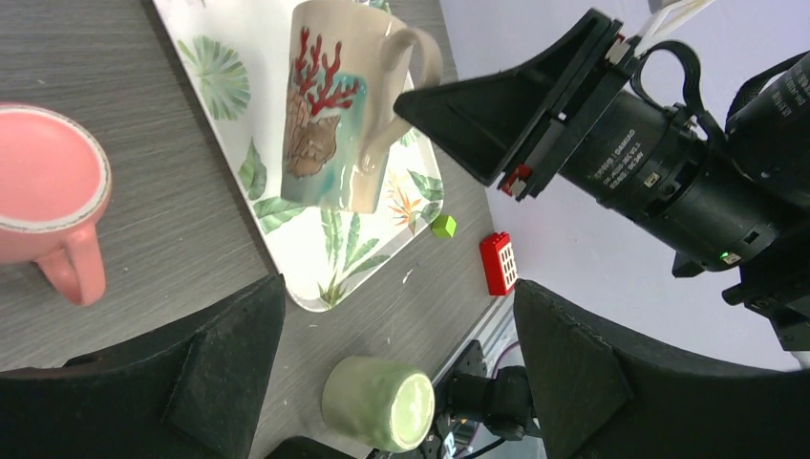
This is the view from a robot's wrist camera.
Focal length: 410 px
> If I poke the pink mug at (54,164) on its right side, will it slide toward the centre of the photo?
No
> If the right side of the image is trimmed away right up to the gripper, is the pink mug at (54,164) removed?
No
